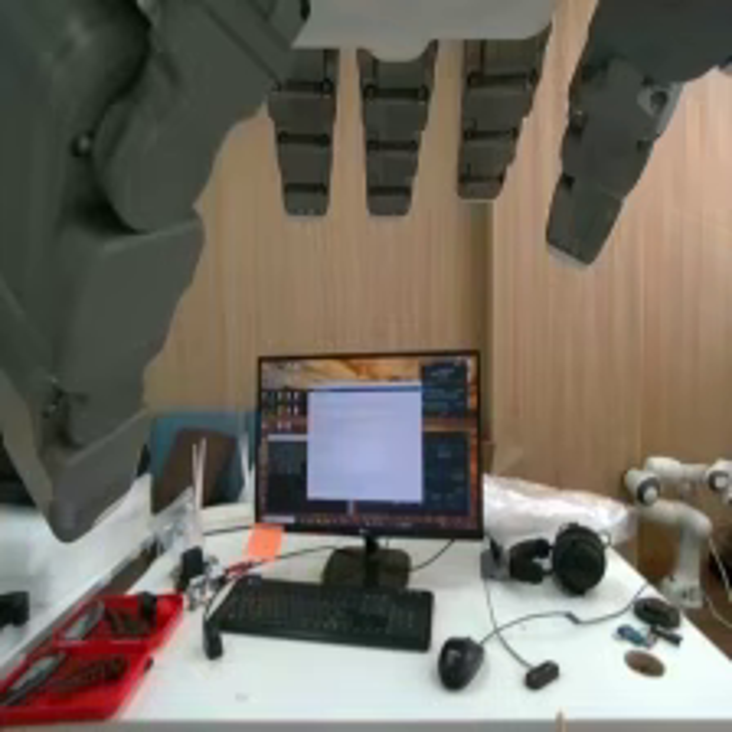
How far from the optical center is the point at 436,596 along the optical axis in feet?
3.153

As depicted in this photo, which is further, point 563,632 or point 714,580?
point 714,580

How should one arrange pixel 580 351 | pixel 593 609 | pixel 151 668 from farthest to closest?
pixel 580 351, pixel 593 609, pixel 151 668

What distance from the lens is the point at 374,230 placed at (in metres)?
2.675

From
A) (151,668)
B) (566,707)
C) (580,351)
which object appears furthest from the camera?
(580,351)

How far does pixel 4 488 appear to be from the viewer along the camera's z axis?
1037 mm

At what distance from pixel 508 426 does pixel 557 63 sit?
1.530m

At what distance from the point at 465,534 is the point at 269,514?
456 mm

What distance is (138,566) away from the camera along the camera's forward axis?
122.6 cm

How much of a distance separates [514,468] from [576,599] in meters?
1.591

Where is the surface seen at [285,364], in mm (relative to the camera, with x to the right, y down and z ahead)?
(-207, 0, 1094)

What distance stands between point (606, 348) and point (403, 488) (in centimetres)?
190.8

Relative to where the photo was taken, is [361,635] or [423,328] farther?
[423,328]

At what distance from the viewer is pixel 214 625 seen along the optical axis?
825 mm

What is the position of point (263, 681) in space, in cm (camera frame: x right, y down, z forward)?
(-18.0, 39.9, 74.2)

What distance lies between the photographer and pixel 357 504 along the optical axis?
1.031 m

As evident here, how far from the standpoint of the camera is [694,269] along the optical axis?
2.519m

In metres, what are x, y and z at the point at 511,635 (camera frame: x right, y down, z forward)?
(0.263, 0.382, 0.832)

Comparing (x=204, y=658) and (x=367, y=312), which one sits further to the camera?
(x=367, y=312)

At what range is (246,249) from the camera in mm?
2704

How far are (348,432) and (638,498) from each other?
76.25 inches

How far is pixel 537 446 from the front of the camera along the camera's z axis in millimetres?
2447

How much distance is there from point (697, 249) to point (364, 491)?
2493 millimetres
